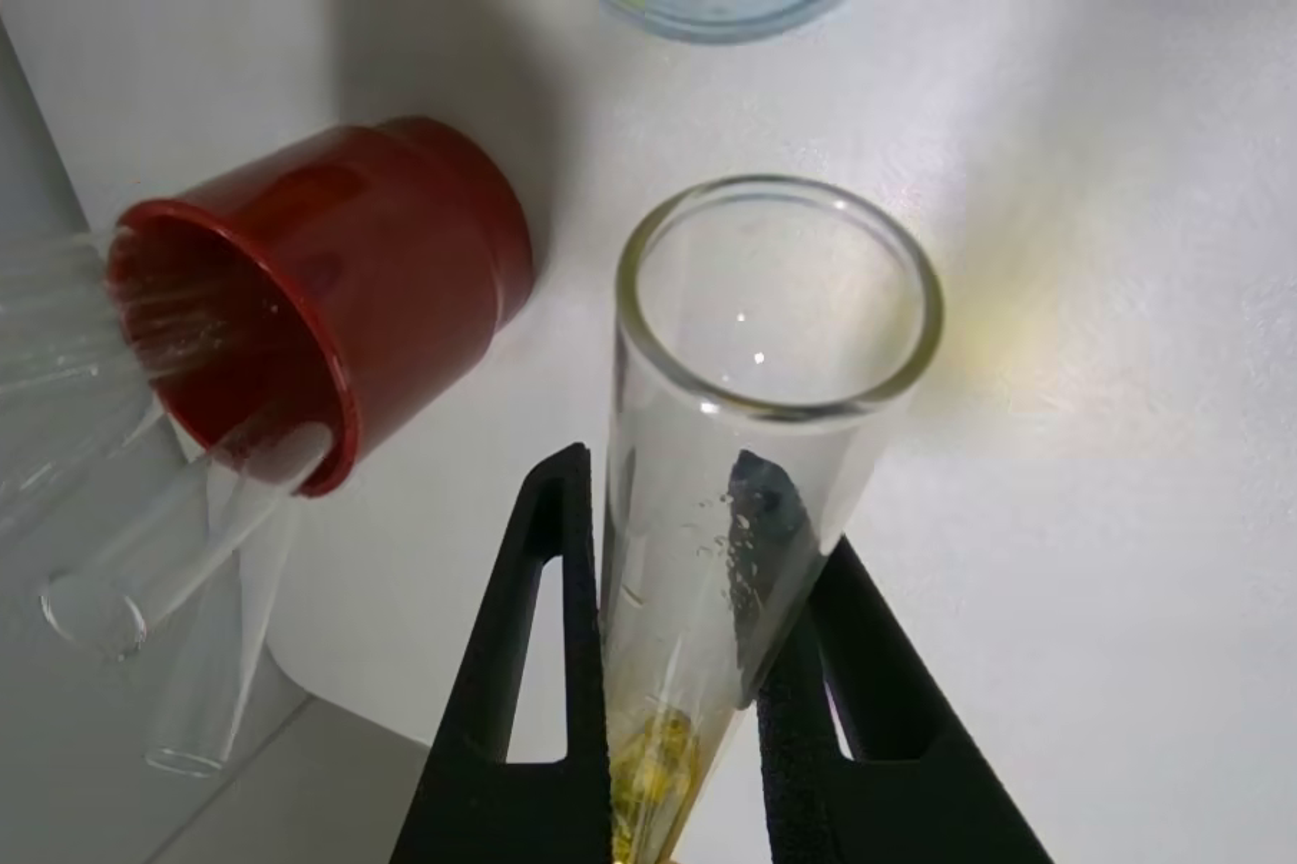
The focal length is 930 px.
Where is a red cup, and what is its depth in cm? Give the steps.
Location: (353, 238)
Edges: (274, 153), (396, 429)
Size in pixels = sqrt((396 - 274)**2 + (429 - 153)**2) = 302 px
Real size ~ 7.5 cm
Depth = focal length * real size / size in pixels = 930 * 7.5 / 302 = 23.1 cm
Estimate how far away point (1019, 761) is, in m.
0.297
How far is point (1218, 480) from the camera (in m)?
0.214
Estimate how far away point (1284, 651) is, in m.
0.230
